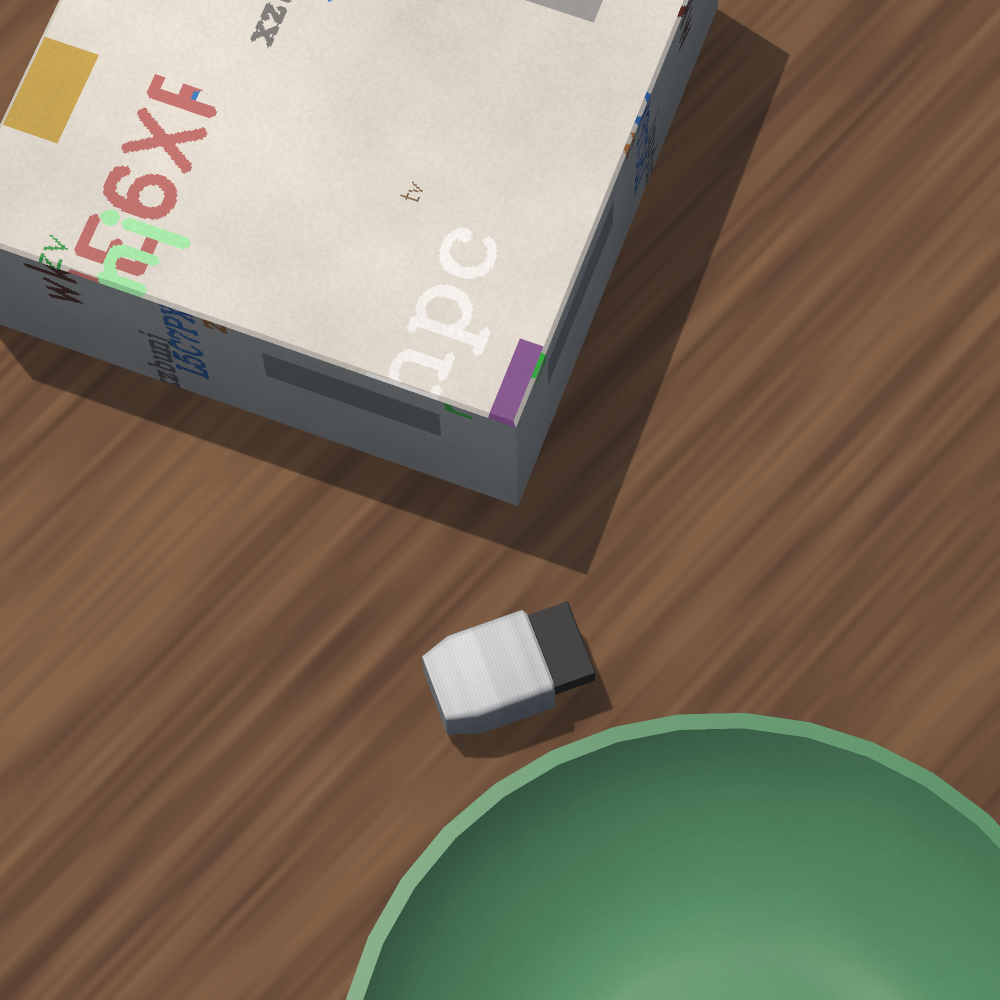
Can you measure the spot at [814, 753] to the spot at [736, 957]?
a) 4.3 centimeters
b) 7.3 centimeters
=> a) 4.3 centimeters
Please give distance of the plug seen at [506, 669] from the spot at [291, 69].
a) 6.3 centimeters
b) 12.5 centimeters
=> b) 12.5 centimeters
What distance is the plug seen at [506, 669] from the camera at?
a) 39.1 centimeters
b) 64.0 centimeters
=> b) 64.0 centimeters
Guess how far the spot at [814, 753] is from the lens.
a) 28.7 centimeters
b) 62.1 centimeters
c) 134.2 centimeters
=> b) 62.1 centimeters
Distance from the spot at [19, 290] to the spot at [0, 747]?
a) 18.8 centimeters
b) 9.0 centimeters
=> b) 9.0 centimeters
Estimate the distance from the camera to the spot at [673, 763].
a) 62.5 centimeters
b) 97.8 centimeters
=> a) 62.5 centimeters
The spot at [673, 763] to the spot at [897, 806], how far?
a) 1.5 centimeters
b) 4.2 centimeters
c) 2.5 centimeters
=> b) 4.2 centimeters
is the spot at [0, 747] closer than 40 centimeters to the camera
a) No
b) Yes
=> a) No
